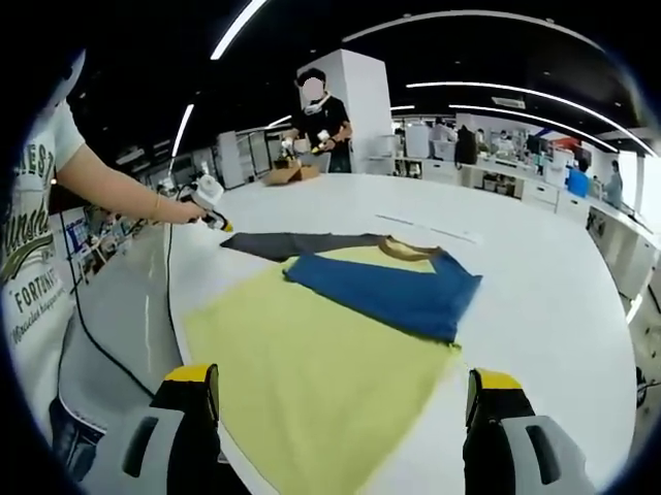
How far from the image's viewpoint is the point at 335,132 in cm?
143.4

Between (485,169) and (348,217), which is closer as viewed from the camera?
(348,217)

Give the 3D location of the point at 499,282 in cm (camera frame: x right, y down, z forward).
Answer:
(27.5, 2.6, 30.4)

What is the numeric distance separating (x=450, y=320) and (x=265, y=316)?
0.26 meters

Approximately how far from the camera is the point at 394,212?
623 mm

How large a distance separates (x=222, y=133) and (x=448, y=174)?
5.29 meters

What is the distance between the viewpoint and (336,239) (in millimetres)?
504

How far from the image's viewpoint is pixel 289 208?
0.79 m

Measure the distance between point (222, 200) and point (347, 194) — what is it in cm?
92.2

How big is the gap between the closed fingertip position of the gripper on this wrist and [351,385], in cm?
9.8

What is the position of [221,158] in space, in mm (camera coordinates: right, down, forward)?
(-2988, -2764, 4476)

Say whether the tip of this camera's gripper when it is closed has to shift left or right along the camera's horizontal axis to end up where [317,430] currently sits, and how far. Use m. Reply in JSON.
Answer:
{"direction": "left", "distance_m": 0.032}

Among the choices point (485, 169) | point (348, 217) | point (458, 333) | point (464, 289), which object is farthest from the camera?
point (485, 169)

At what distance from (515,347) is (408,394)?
0.16m

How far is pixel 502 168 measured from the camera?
1896 millimetres

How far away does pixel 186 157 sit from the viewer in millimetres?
4030

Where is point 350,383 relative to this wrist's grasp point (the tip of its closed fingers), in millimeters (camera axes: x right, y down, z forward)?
(0, 64, 75)

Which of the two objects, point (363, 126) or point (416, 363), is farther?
point (363, 126)

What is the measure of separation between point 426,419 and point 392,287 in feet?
0.68

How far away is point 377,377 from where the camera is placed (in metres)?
0.20

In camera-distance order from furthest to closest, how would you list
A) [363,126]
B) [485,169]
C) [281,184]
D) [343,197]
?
[363,126] → [485,169] → [281,184] → [343,197]

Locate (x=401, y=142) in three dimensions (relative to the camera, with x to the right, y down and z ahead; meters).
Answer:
(0.764, -1.539, 2.321)

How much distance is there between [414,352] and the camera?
0.23 metres

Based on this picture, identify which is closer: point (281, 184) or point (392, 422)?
point (392, 422)

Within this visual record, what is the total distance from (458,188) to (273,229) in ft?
2.61

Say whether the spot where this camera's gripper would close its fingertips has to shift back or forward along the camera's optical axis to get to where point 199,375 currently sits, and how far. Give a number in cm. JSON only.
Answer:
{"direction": "back", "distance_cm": 5.2}

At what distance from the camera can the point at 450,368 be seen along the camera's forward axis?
0.20 meters
